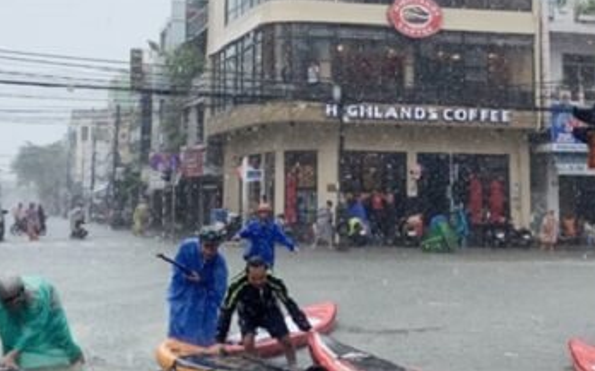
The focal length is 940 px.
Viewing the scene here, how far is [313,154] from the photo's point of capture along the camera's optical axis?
30.4 meters

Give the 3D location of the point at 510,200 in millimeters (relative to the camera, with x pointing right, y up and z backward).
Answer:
(7724, -548, -34318)

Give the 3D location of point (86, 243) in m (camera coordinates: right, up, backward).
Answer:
(-7.20, -1.97, -31.73)

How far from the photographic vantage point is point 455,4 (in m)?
34.1

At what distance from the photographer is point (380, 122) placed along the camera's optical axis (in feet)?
104

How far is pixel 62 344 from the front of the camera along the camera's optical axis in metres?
9.15

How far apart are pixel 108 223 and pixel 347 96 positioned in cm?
2350

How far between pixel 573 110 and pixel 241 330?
5.25 meters

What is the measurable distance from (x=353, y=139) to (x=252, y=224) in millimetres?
20941

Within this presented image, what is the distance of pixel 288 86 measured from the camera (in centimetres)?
3110

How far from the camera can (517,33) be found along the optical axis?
34691mm

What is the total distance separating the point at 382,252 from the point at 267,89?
281 inches

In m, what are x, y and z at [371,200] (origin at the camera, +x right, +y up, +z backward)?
(2.41, -0.49, -30.58)

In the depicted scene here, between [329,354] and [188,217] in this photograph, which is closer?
[329,354]

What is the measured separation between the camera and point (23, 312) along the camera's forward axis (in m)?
8.59

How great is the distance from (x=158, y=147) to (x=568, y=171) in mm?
16936

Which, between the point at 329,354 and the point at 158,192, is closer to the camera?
the point at 329,354

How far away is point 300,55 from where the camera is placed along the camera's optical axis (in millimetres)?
31845

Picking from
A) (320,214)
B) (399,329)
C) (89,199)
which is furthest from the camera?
(89,199)

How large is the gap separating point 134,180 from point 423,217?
58.1 ft

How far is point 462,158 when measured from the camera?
3388cm

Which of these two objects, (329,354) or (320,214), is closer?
(329,354)

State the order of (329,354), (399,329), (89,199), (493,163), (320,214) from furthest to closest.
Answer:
(89,199), (493,163), (320,214), (399,329), (329,354)
